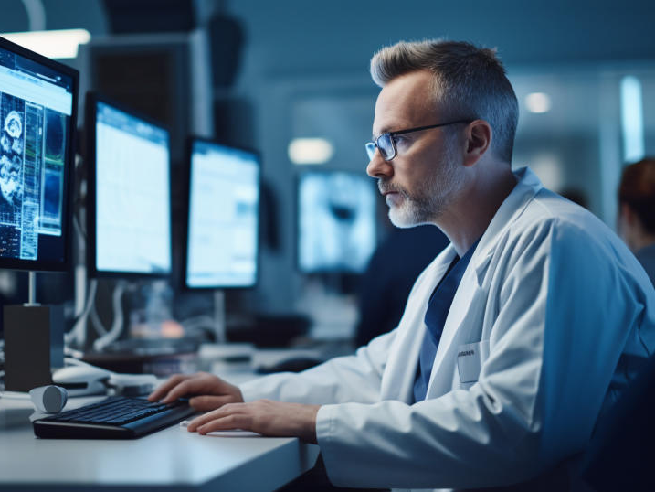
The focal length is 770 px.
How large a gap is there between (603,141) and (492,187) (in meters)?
4.64

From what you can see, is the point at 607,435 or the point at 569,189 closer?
the point at 607,435

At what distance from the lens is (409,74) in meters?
1.51

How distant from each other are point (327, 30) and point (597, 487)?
208 inches

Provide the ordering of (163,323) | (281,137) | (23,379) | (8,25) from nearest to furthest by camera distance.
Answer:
(23,379)
(8,25)
(163,323)
(281,137)

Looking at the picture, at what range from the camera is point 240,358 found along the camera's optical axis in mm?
2094

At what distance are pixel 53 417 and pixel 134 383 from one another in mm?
461

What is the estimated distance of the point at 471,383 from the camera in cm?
123

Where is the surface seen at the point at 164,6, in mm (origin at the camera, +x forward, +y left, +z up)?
(3233, 690, 1013)

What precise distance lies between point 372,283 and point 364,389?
1156 millimetres

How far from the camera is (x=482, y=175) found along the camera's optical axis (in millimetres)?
1481

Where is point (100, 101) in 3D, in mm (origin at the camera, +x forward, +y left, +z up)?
(1565, 468, 298)

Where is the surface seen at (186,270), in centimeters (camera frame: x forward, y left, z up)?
(204, 38, -6)

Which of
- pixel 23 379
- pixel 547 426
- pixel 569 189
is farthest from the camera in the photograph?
pixel 569 189

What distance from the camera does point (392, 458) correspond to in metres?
1.07

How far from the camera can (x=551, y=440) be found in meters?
1.05

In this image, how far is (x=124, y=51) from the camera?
2.69 m

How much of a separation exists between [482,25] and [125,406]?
5.09 metres

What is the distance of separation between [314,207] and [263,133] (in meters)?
1.88

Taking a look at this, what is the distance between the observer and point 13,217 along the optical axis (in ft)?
3.96

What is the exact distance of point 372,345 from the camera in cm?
168

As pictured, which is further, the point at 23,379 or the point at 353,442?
the point at 23,379

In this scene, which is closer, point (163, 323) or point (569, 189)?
point (163, 323)
